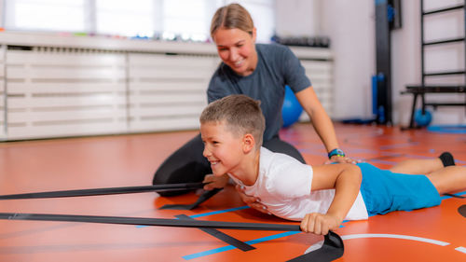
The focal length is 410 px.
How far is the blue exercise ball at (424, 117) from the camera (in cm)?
476.2
